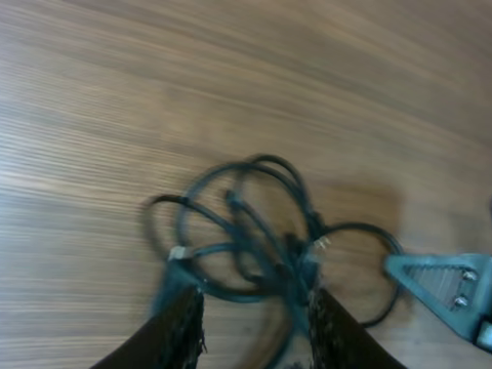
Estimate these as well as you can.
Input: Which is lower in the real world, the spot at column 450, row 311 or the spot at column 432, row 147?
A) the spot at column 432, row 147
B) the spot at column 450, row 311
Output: A
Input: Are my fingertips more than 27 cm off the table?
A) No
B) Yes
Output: A
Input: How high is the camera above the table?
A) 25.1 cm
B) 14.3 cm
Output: A
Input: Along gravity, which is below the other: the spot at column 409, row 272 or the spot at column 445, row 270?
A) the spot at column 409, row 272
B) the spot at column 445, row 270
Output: A
